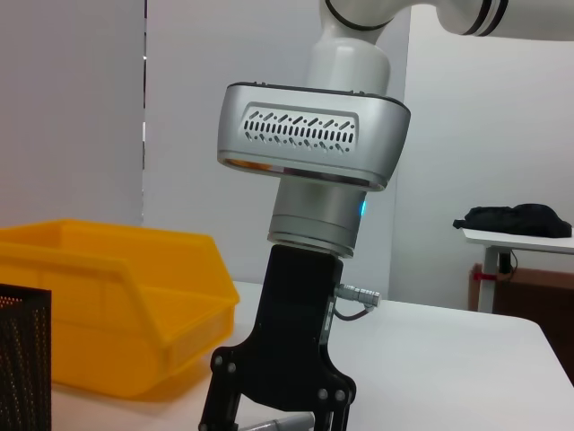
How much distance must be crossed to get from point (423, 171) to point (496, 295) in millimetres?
668

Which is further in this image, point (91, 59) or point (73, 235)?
point (91, 59)

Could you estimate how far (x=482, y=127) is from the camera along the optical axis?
254.4 centimetres

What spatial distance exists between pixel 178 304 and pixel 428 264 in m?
2.283

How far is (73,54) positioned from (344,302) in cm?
48.1

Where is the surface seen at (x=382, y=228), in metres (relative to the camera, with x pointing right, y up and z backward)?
(0.149, -0.015, -0.802)

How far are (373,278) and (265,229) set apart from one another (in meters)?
0.179

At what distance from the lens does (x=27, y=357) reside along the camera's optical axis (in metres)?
0.344

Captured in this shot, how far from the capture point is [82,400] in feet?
1.459

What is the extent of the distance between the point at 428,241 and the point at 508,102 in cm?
72.9

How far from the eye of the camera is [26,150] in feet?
2.079

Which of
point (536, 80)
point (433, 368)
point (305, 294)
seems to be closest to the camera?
point (305, 294)

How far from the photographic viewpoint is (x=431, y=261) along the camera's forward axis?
2.666 meters

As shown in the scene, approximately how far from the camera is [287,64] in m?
0.800

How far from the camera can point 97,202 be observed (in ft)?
2.515

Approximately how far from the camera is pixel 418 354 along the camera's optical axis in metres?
0.584

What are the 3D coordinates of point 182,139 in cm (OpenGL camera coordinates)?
(-15.4, 12.2, -85.2)

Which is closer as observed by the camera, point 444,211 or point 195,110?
point 195,110

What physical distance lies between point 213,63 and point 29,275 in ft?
1.566

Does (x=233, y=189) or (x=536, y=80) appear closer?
(x=233, y=189)

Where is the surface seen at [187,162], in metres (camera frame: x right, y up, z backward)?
(-0.146, 0.088, -0.855)

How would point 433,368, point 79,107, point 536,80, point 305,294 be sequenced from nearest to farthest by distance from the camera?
point 305,294, point 433,368, point 79,107, point 536,80

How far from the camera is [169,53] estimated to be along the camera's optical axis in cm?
83.7
